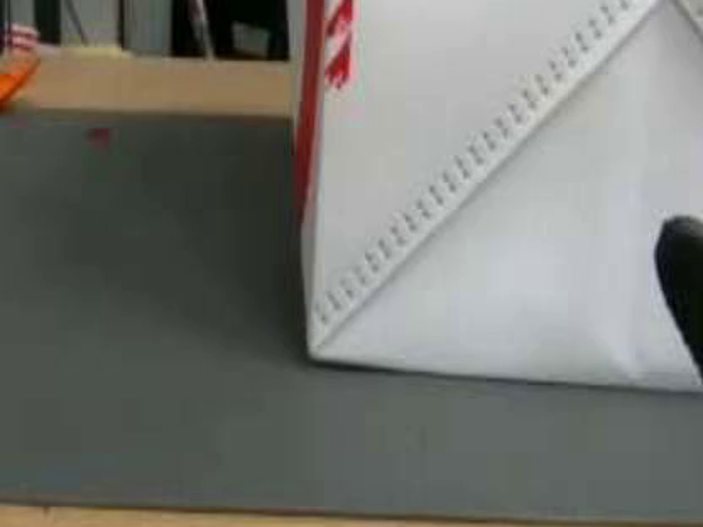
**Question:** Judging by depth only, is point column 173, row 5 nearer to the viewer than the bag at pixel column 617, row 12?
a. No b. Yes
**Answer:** a.

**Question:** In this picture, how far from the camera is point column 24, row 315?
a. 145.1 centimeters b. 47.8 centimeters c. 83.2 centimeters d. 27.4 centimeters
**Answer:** d.

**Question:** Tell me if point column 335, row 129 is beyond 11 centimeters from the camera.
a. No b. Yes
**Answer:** b.

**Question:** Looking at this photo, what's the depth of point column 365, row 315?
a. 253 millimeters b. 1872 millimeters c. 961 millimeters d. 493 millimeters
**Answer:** a.

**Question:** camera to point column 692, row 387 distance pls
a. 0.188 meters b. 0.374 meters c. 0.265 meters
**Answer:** c.

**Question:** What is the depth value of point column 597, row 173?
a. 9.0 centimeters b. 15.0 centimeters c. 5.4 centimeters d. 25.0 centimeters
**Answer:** d.

